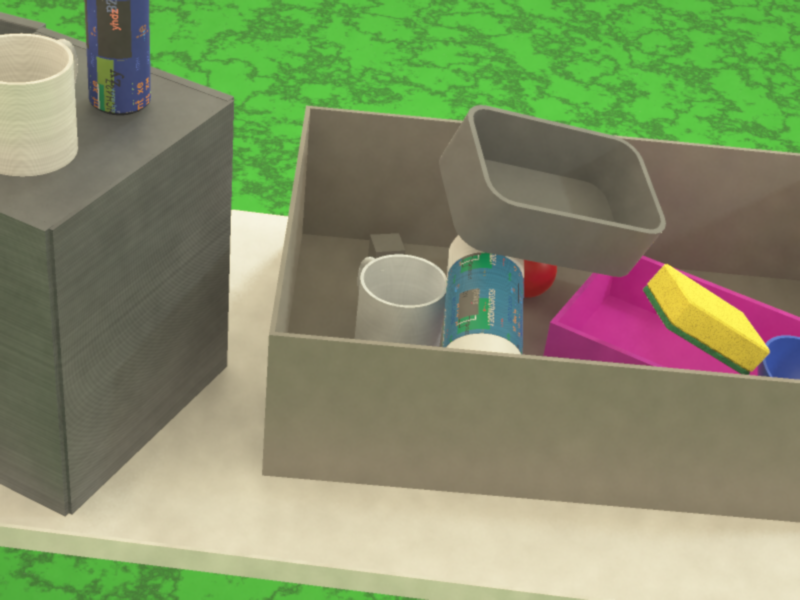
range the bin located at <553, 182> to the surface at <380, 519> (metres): 0.42
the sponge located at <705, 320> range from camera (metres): 1.29
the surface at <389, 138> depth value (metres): 1.55
